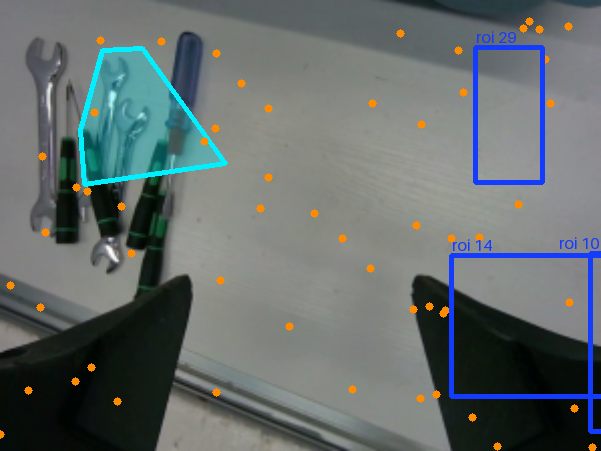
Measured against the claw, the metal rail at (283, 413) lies left.
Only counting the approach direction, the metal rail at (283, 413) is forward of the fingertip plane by 0.4 inches.
